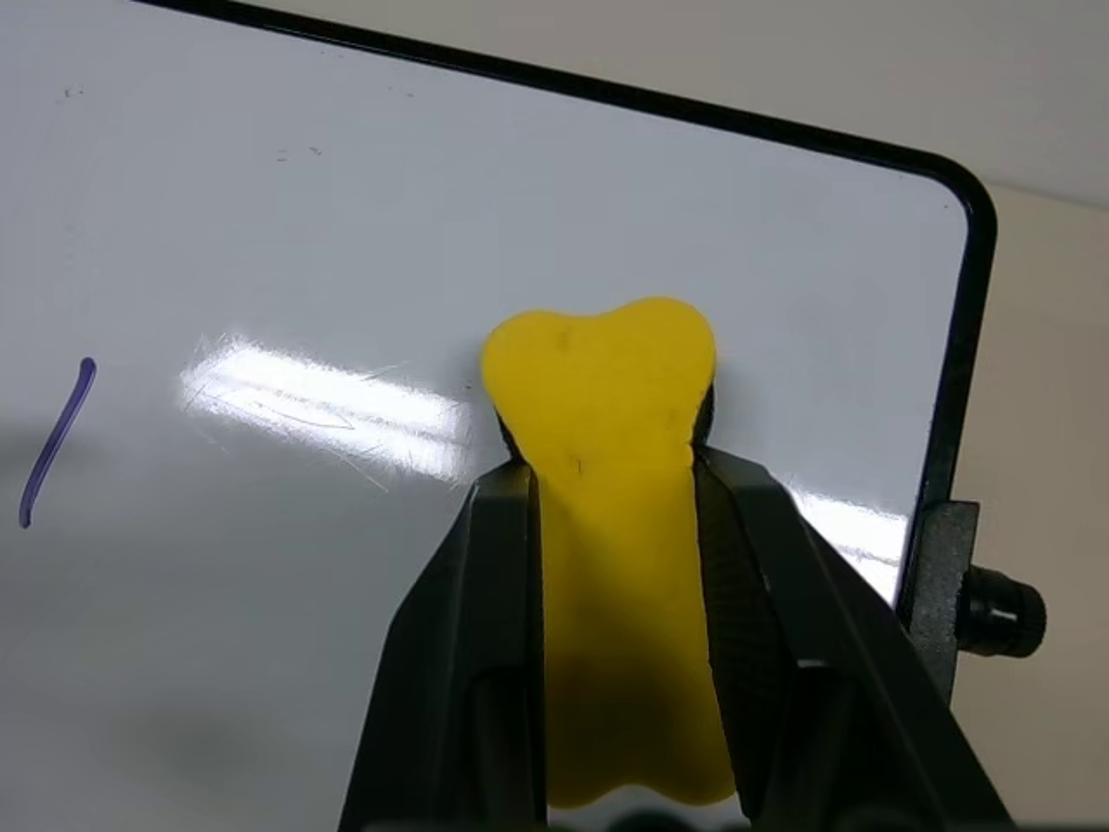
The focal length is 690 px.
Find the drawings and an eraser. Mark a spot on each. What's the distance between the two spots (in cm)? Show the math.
Drawings: at (52, 441), depth: about 12.1 cm
Eraser: at (607, 451), depth: about 9.9 cm
Difference across the image: about 9.7 cm
Depth difference = 12.1 - 9.9 = 2.2 cm
Total distance = sqrt(difference across the image^2 + depth difference^2) = sqrt(9.7^2 + 2.2^2) = 9.9 cm
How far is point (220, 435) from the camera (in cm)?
12.1
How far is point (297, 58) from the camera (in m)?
0.136
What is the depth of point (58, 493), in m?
0.119
